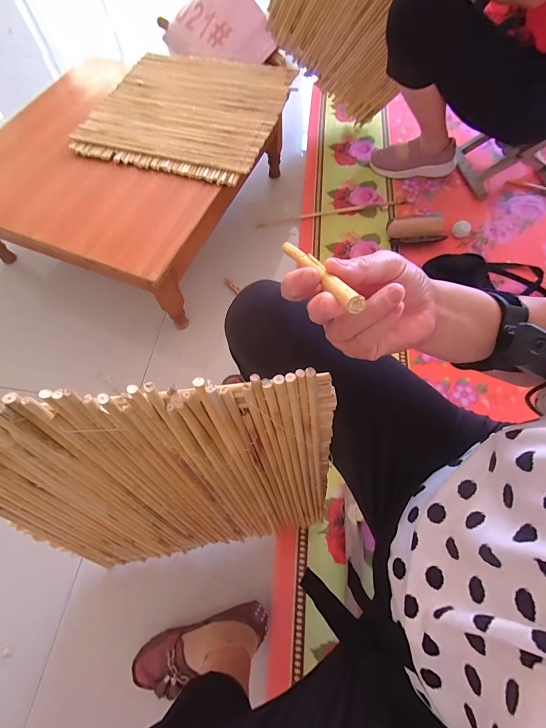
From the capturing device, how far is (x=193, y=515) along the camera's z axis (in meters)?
0.52

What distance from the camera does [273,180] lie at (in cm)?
113.9

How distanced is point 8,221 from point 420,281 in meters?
0.92

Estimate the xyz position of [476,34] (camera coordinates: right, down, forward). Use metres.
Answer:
(0.447, -0.725, 0.755)

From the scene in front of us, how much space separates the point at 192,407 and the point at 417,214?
1.03 meters

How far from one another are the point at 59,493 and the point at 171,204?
25.95 inches

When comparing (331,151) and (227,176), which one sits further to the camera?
(331,151)

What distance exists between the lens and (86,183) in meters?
0.82

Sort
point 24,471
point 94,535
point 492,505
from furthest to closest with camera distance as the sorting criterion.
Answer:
point 94,535 → point 24,471 → point 492,505

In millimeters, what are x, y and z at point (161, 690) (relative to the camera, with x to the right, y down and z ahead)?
(-194, 568, 572)

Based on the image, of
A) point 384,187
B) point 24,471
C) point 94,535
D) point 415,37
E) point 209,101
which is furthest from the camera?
point 384,187

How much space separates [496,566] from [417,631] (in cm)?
9.4

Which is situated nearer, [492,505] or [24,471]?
[492,505]

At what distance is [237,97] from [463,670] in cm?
114.0

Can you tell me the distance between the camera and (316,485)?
19.33 inches

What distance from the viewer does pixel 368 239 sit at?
992mm

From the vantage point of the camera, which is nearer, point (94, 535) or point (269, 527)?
point (94, 535)

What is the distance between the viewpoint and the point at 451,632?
23.9 centimetres

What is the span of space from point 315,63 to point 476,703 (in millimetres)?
1487

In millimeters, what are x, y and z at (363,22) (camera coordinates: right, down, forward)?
(243, -920, 917)

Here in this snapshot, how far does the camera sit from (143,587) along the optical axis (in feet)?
2.56

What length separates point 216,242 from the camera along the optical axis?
1135 millimetres

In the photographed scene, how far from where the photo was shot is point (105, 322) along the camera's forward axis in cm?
125.9
